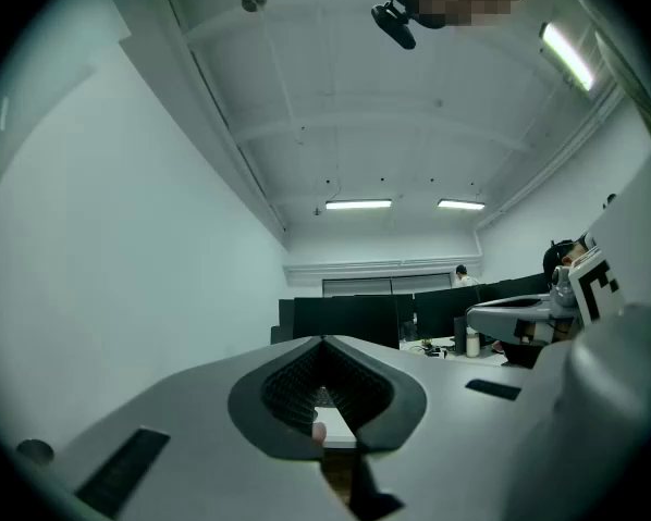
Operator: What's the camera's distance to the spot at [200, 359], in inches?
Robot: It's about 46.6in away.
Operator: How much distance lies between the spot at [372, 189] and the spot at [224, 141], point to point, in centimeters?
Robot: Straight line: 283.2cm.
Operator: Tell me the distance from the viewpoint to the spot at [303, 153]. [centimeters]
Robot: About 250.1cm from the camera.
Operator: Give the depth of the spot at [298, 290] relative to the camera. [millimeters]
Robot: 4192mm, roughly.
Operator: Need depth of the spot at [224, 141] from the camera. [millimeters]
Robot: Its depth is about 1801mm.
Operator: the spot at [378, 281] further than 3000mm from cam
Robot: Yes
